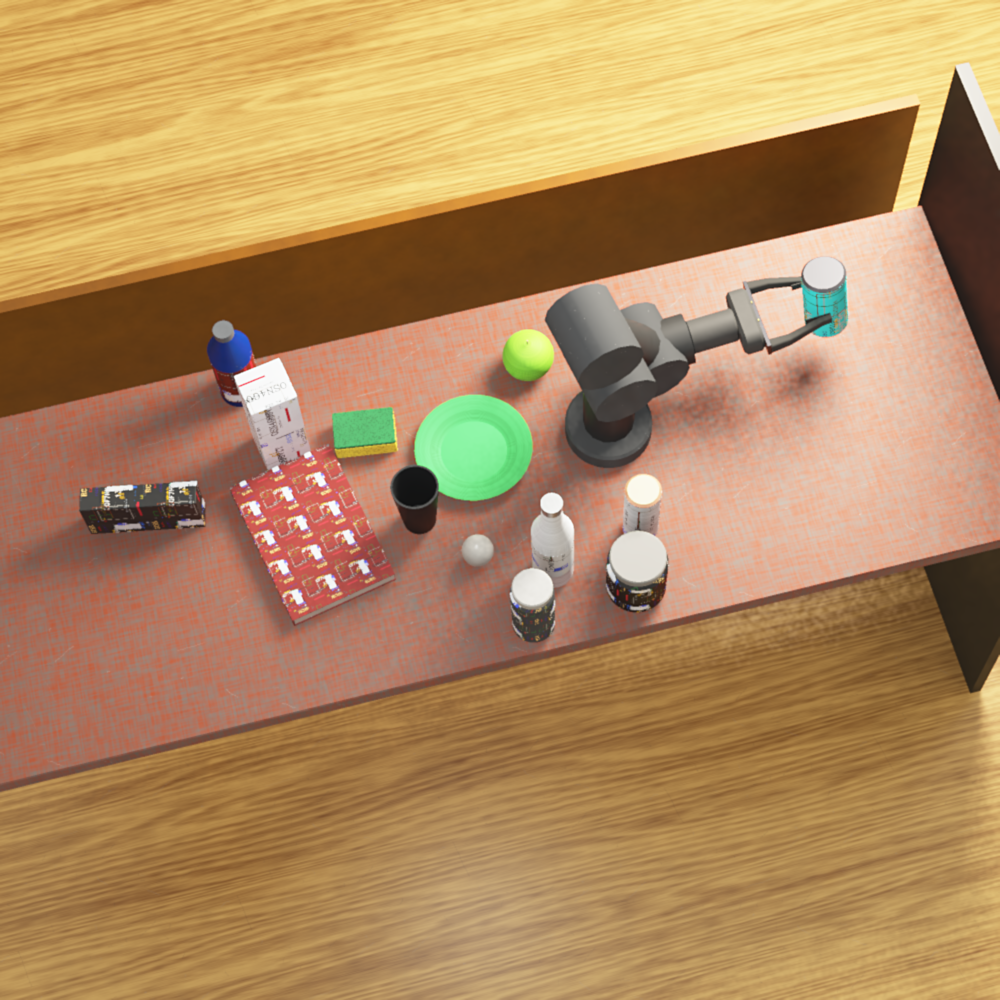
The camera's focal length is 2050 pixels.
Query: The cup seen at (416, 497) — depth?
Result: ~3.06 m
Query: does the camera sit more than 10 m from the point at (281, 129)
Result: nope
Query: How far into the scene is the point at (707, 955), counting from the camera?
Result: ~3.47 m
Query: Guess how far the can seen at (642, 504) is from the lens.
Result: ~2.92 m
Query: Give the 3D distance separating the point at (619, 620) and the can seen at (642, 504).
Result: ~0.19 m
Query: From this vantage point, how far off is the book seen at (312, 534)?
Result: ~3.04 m
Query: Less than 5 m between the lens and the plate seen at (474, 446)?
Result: yep
